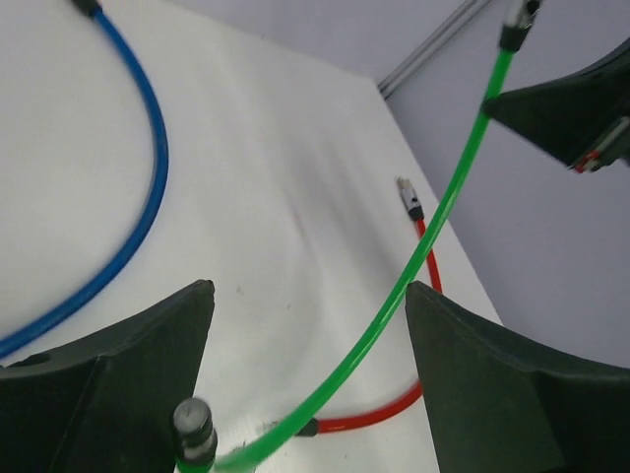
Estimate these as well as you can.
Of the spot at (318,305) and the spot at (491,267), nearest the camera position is the spot at (318,305).
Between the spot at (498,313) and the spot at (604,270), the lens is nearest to the spot at (604,270).
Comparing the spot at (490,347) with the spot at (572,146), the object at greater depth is the spot at (572,146).
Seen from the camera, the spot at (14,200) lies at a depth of 29.4 cm.
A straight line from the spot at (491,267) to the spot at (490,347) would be 77.2 cm long.
